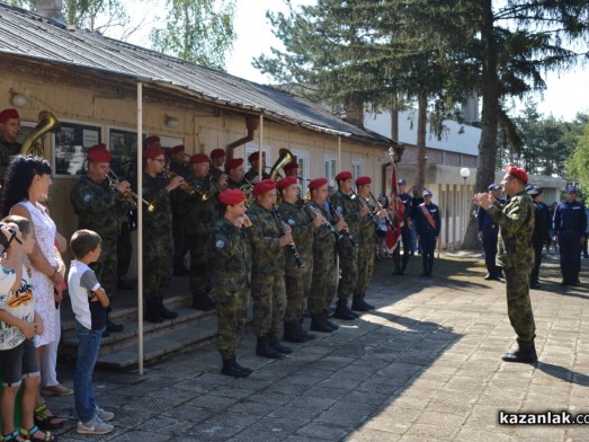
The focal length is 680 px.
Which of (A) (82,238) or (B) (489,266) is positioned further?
(B) (489,266)

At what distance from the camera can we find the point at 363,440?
4942mm

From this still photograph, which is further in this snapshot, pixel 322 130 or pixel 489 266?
pixel 489 266

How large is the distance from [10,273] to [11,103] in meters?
4.09

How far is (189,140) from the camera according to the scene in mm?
10483

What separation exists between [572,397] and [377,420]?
1962 millimetres

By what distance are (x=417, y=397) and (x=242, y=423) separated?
5.49 ft

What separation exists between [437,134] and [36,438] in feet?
70.3

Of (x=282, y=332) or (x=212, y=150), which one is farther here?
(x=212, y=150)

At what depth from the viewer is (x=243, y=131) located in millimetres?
11916

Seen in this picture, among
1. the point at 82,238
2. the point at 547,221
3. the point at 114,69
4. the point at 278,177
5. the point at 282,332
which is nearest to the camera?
the point at 82,238

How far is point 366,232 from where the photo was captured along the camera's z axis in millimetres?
10060

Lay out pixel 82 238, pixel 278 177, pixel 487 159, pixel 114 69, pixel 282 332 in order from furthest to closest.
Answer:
pixel 487 159, pixel 278 177, pixel 282 332, pixel 114 69, pixel 82 238

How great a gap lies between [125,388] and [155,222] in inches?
84.8

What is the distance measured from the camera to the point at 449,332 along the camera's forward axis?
29.4ft

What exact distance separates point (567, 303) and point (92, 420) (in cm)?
893

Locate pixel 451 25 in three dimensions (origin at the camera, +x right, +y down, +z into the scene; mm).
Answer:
(3955, -4937, 17102)

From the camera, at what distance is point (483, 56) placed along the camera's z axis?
57.5 feet

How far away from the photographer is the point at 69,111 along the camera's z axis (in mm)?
8158

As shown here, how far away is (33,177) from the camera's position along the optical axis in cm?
492

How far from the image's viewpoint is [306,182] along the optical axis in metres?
14.5

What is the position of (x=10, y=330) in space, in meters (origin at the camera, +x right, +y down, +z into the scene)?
(-1.82, 0.70, 4.33)

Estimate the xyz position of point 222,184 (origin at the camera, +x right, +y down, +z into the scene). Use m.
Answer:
(-0.97, -0.49, 9.08)
